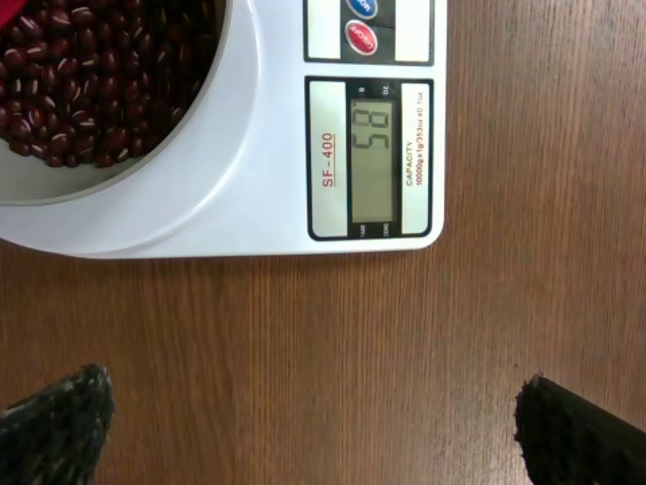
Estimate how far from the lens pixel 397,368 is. roughly 22.2 centimetres
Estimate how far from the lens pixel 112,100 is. roughly 15.2 centimetres
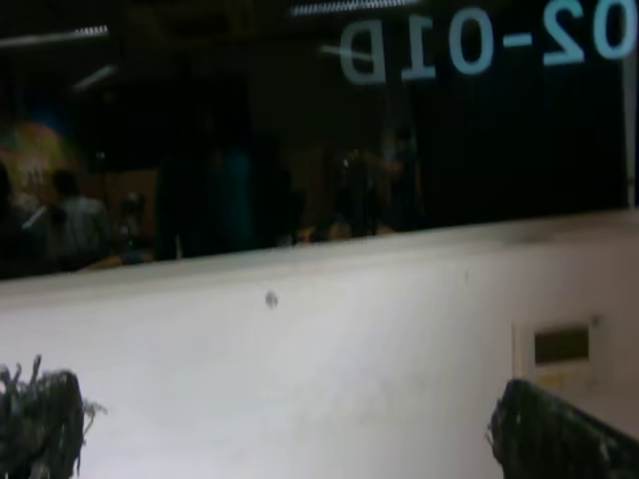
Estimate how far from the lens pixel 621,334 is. roughly 64.9 centimetres
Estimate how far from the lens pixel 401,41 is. roughly 60.6 centimetres
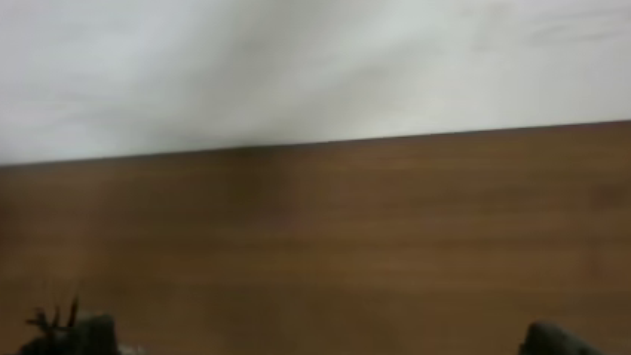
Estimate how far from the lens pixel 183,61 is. roughly 41.6 centimetres
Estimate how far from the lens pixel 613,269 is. roughly 36.4 centimetres
